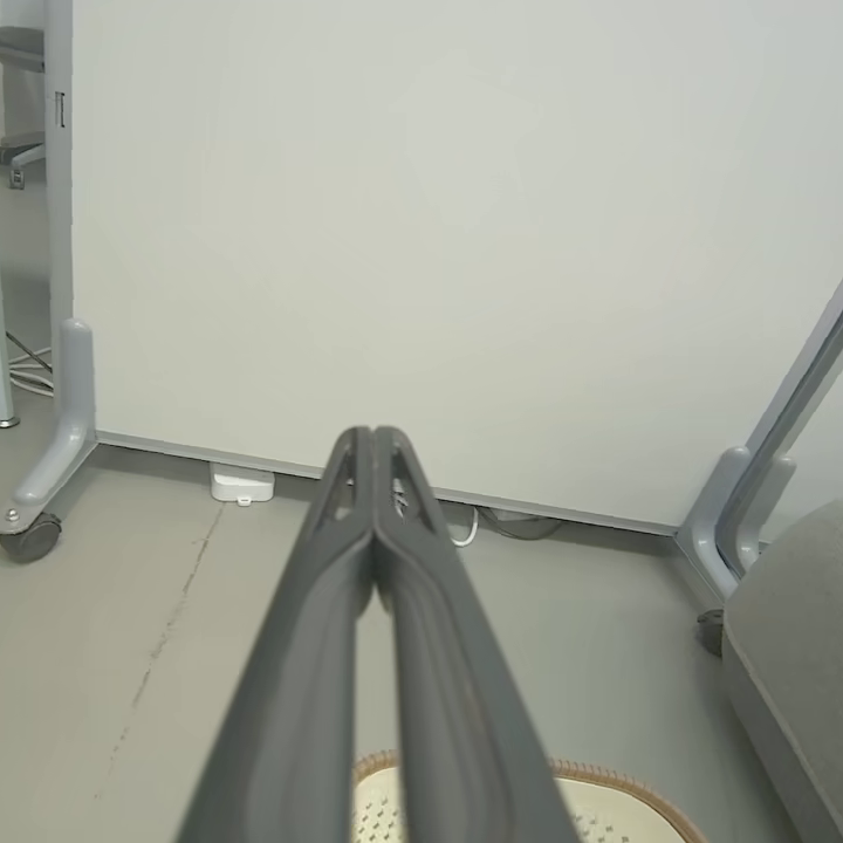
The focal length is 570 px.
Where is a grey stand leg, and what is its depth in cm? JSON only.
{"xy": [27, 528], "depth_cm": 68.3}
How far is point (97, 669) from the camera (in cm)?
60.0
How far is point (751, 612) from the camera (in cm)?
65.0
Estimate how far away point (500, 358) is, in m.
0.782
